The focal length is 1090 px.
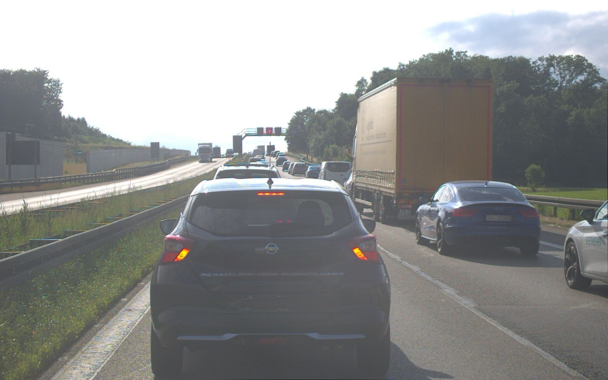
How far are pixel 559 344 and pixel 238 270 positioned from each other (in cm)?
372

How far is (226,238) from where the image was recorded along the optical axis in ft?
24.6

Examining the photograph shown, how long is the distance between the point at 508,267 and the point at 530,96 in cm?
1164

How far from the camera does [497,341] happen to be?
9826 millimetres

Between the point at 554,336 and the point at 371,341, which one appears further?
the point at 554,336

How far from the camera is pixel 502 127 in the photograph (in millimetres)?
28290

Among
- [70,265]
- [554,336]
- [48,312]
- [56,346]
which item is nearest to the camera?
[56,346]

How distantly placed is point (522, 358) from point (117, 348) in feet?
11.3

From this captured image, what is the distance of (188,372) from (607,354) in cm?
370

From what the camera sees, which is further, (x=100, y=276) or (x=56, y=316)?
(x=100, y=276)

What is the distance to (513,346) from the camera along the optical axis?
9.61 metres

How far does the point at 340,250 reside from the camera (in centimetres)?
754

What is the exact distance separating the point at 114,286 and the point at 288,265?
6.03 metres

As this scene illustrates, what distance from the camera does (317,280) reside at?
7558mm

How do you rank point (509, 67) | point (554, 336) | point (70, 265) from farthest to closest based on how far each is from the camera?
point (509, 67), point (70, 265), point (554, 336)

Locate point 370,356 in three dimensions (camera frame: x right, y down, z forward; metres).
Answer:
(0.49, 1.22, 7.81)

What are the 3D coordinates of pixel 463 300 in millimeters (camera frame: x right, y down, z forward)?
(1940, 1363, 13061)

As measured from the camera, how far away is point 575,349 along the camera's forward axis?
9.34m

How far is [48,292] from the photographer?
1060 centimetres

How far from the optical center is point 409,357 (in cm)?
886

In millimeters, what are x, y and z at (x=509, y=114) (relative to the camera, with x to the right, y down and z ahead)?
(5439, -1878, 28454)

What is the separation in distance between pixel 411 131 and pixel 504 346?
62.7 feet

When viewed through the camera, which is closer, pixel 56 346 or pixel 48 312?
pixel 56 346
